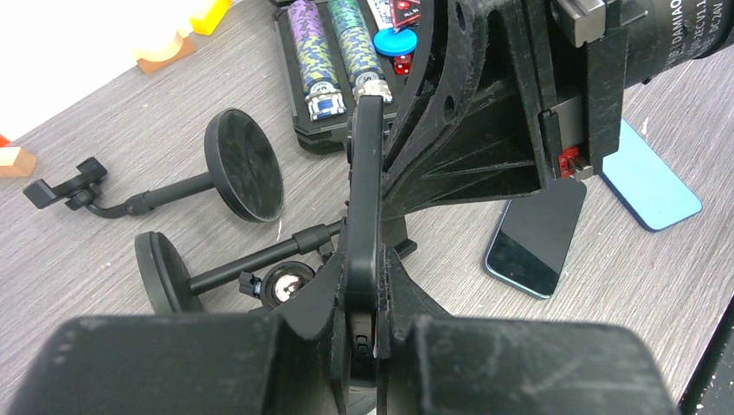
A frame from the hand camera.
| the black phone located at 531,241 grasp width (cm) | 7.0 |
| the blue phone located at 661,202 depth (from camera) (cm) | 39.6 |
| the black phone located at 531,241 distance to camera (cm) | 37.6 |
